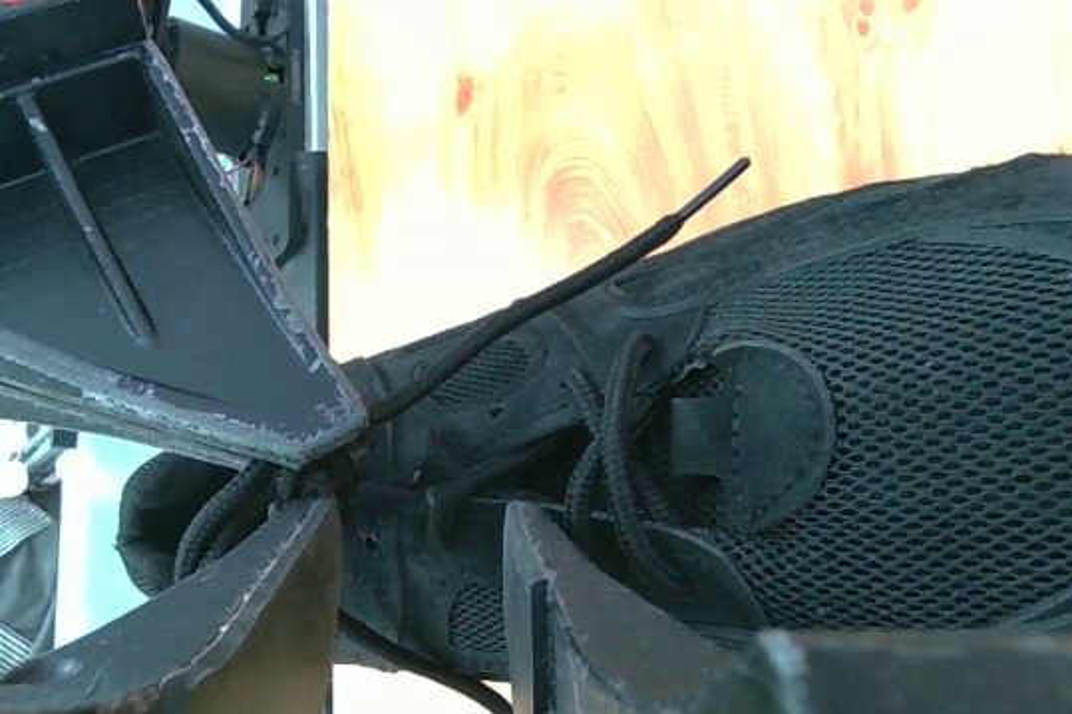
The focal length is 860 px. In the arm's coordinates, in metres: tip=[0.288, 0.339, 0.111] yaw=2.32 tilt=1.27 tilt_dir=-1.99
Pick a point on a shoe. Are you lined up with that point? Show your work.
Shoe: at (921, 412)
Going straight down, the gripper lands at: (464, 514)
Offset right in the image: about 0.074 m
Offset up in the image: about 0.009 m
Image right, in the arm's axes = (cos(yaw), sin(yaw)) = (cos(2.32), sin(2.32)) = (-0.681, 0.732)
Image up, in the arm's axes = (-sin(yaw), cos(yaw)) = (-0.732, -0.681)
Move = offset right * image right + offset up * image up = 0.074 * (-0.681, 0.732) + 0.009 * (-0.732, -0.681) = (-0.057, 0.048) m
New position = tip + move = (0.288, 0.339) + (-0.057, 0.048) = (0.231, 0.387) m
Distance to move = sqrt((-0.057)^2 + 0.048^2) = 0.075 m
Lined up (within 0.02 m)? 0.075 >= 0.02, so no
